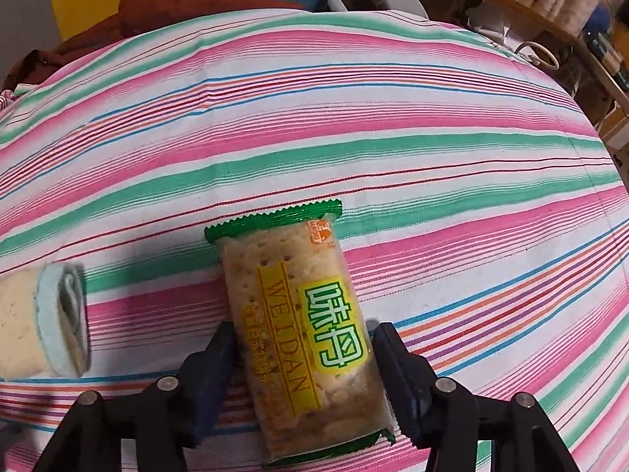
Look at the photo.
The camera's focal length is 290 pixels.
Would the cracker packet near column 312, row 373 be narrow enough to fit between fingers spread 7.6 centimeters apart? yes
For the striped cloth near column 487, row 229 to reach the location of the cracker packet near column 312, row 373, what distances along the camera's left/right, up/down and forward/back are needed? I need it in cm. left 10.7 centimeters, down 5.7 centimeters, back 5.2 centimeters
